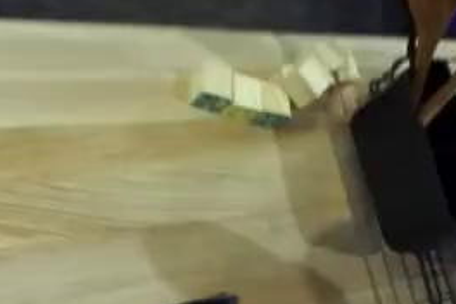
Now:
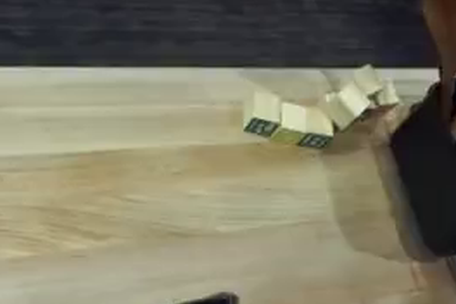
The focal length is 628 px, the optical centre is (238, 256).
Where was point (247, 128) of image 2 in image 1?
[194, 103]
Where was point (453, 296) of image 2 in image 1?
[404, 291]
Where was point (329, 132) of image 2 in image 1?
[285, 110]
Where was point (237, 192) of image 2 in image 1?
[183, 178]
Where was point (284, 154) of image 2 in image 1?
[233, 133]
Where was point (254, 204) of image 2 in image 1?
[202, 192]
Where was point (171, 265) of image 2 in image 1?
[109, 264]
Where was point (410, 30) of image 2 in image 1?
out of view
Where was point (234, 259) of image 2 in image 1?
[179, 256]
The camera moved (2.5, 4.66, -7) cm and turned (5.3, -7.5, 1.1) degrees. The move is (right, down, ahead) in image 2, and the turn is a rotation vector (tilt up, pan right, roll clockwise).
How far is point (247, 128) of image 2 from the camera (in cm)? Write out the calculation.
Match in image 1: (194, 103)
Lens distortion: small
Without the rotation = (194, 103) rotated by (-5.3, 7.5, -1.1) degrees = (274, 164)
Shift in y = 164 - 128 = 36 px
Pixels from centre = 164 - 256 = -92 px
Depth = (focal length * move down - pixels from centre * move ahead) / shift = (628 * 4.66 - (-92) * (-7)) / 36 = (2926.48 - 644) / 36 = 2282.48 / 36 = 63.4 cm
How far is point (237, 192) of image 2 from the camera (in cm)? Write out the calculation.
Match in image 1: (183, 178)
Lens distortion: small
Without the rotation = (183, 178) rotated by (-5.3, 7.5, -1.1) degrees = (265, 237)
Shift in y = 237 - 192 = 45 px
Pixels from centre = 237 - 256 = -19 px
Depth = (focal length * move down - pixels from centre * move ahead) / shift = (628 * 4.66 - (-19) * (-7)) / 45 = (2926.48 - 133) / 45 = 2793.48 / 45 = 62.1 cm
